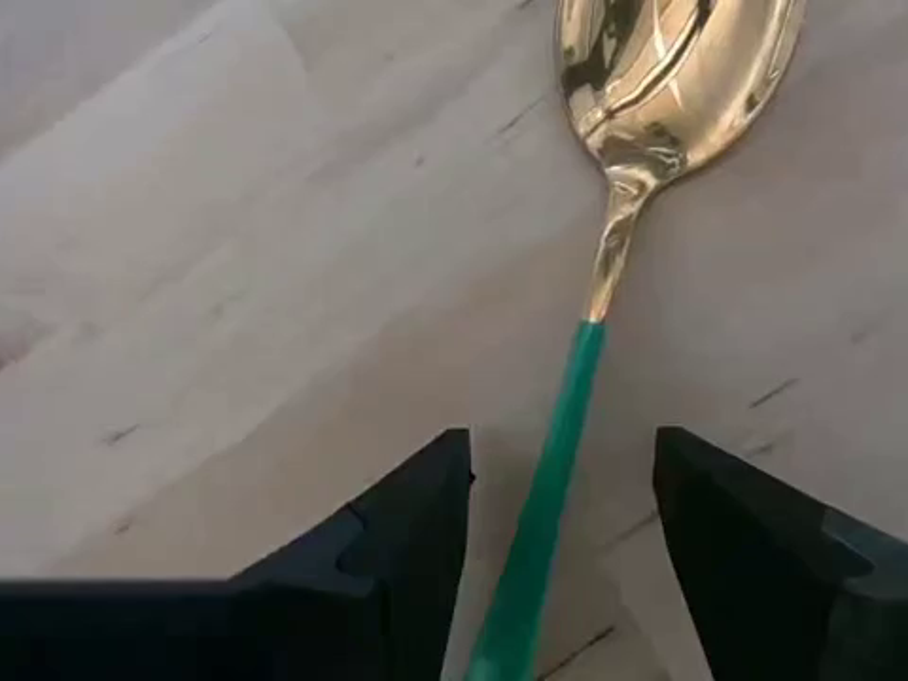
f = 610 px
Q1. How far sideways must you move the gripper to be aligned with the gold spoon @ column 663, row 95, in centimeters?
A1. 1.8 centimeters to the right

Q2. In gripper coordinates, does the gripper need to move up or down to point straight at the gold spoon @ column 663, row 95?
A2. up

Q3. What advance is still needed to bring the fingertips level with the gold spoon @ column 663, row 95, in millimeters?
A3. ~23 millimeters

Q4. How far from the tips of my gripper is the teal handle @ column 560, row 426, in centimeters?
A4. ~0.4 centimeters

